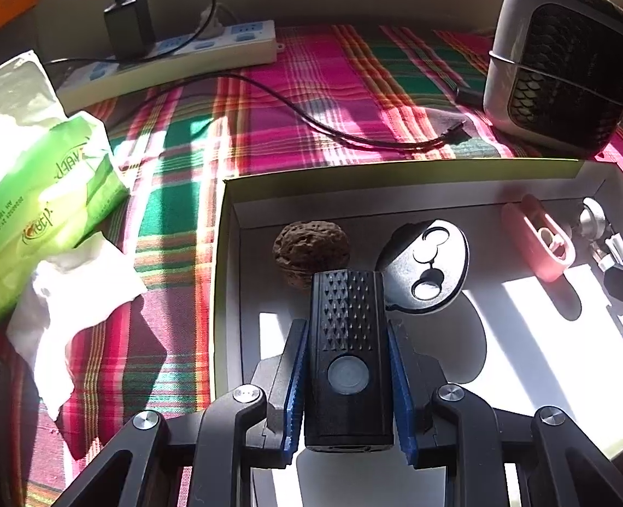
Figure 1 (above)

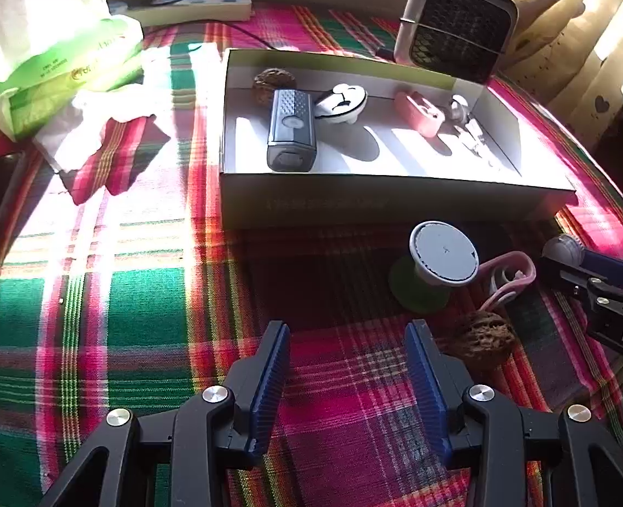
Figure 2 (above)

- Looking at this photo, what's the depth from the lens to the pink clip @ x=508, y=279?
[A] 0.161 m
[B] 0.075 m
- A
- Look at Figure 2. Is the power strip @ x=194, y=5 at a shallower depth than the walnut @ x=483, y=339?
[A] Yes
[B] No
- B
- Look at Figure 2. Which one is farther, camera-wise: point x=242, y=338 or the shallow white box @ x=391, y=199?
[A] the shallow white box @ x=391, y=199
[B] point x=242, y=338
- A
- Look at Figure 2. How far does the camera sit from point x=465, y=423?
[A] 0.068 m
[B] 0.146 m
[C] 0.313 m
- A
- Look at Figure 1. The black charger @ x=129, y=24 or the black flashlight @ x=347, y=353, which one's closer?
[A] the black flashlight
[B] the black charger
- A
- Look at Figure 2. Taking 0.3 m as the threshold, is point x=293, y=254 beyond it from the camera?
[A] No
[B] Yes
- A
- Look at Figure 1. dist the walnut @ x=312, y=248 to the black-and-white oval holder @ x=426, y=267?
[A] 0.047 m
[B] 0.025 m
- A
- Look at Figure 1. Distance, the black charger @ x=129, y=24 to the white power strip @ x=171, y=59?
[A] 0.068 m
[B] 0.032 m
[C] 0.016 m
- A
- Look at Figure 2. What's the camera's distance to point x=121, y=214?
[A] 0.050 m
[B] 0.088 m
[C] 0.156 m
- C
